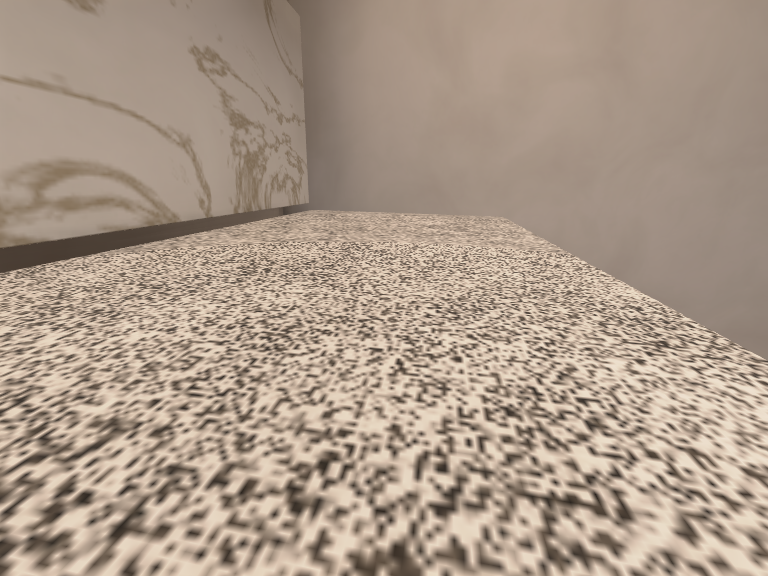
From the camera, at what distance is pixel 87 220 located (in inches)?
16.95

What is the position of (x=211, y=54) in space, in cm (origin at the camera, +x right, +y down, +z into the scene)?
(-33.6, -45.4, 63.2)

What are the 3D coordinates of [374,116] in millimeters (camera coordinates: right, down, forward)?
(-44, -797, 1509)

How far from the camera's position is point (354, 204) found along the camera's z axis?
1648 millimetres

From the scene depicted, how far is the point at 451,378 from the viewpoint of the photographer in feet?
0.554

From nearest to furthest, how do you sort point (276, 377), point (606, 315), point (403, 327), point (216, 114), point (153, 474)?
1. point (153, 474)
2. point (276, 377)
3. point (403, 327)
4. point (606, 315)
5. point (216, 114)

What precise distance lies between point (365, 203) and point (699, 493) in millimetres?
1619

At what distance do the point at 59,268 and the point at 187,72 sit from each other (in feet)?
1.398

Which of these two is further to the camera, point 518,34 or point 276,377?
point 518,34

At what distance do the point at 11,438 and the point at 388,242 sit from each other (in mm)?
468

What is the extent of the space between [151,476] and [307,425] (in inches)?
2.10

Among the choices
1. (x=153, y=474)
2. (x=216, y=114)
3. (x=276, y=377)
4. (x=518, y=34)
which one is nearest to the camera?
(x=153, y=474)

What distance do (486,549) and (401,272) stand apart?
0.952ft

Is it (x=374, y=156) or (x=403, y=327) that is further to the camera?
(x=374, y=156)

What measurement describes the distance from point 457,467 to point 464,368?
6.8 cm

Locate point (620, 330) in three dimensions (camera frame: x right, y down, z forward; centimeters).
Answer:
(16.7, 3.0, 23.0)

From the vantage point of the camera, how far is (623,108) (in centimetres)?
134.2

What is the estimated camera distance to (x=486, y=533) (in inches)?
3.71

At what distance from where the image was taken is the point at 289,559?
8.7 centimetres

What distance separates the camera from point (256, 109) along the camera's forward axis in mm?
794

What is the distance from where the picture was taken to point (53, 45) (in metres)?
0.380

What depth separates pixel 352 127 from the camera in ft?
5.050

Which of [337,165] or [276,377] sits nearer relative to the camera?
[276,377]
